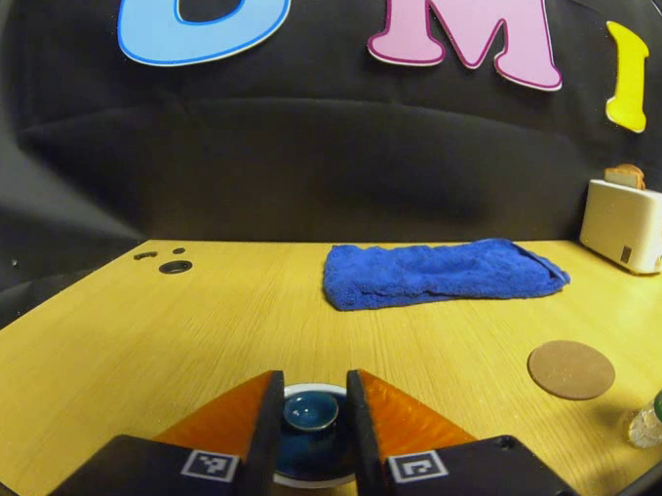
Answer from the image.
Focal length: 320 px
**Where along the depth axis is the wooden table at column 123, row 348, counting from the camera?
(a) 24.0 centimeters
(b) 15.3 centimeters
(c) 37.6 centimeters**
(a)

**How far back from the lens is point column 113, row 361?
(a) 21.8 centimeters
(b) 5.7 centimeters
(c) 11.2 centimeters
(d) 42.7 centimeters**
(a)

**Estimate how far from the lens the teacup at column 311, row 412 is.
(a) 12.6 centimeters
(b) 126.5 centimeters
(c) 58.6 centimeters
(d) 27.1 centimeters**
(a)

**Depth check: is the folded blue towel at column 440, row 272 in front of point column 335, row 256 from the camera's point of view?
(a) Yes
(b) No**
(a)

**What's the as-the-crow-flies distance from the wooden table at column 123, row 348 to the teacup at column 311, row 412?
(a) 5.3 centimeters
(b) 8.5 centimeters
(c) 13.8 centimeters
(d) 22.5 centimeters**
(d)

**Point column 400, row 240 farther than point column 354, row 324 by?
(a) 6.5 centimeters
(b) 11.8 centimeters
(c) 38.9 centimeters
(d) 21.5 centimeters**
(d)

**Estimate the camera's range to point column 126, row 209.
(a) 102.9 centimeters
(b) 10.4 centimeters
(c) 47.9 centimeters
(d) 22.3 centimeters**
(c)

